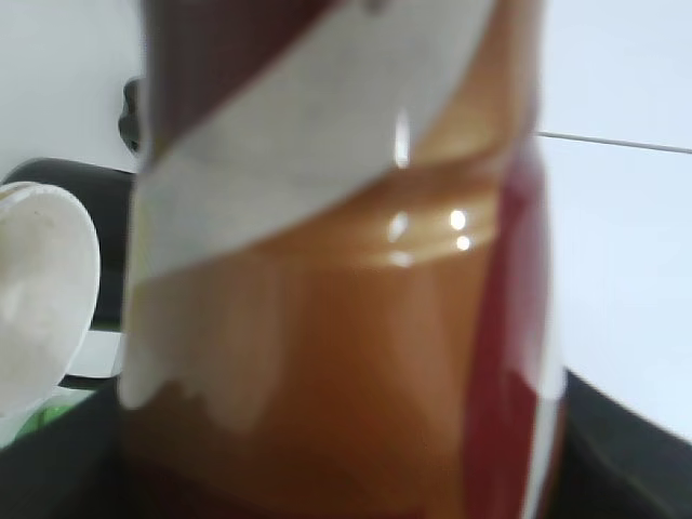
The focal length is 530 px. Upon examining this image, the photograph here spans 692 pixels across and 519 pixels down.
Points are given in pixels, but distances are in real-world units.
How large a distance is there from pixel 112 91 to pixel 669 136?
0.47 m

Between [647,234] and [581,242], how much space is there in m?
0.07

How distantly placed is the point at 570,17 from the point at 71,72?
0.42m

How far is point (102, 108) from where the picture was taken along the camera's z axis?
0.30m

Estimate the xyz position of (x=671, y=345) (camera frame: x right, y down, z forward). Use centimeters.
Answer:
(30.7, 10.0, 50.7)

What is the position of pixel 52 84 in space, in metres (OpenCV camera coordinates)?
(-0.146, -0.076, 0.264)

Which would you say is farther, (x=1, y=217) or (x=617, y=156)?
(x=617, y=156)

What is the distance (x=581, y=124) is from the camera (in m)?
0.48

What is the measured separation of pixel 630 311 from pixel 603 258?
56 mm

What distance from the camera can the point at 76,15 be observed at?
0.919ft

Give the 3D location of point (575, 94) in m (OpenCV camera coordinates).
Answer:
(0.207, -0.132, 0.487)

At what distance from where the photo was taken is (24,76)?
24.7cm

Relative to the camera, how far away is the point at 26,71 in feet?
0.81

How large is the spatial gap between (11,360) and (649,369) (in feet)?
1.70

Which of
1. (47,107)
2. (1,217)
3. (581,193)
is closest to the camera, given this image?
(1,217)

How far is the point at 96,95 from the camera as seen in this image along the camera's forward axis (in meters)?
0.30

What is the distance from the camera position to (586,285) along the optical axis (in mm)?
484

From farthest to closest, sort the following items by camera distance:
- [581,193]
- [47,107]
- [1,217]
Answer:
[581,193], [47,107], [1,217]

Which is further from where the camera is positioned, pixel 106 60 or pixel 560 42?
pixel 560 42

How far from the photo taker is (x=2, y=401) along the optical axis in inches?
6.28

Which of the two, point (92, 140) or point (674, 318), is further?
point (674, 318)

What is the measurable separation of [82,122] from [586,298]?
1.400ft

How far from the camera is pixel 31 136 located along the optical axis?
0.817ft
